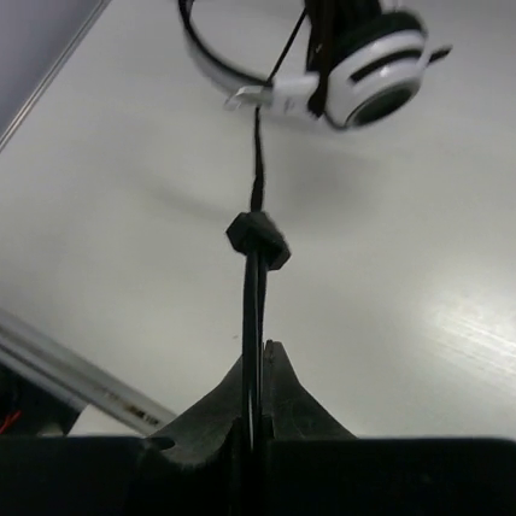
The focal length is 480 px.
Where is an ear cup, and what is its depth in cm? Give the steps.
Pixel: (347, 42)
Edge pixels: (333, 49), (420, 19)
Span in the image = √((420 − 333)² + (49 − 19)²) = 92 px
Real span ≈ 7.0 cm
Distance = focal length × real span ÷ span in the image = 480 × 7.0 ÷ 92 = 36.5 cm
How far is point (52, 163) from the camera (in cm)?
62.0
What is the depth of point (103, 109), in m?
0.635
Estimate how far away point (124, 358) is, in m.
0.515
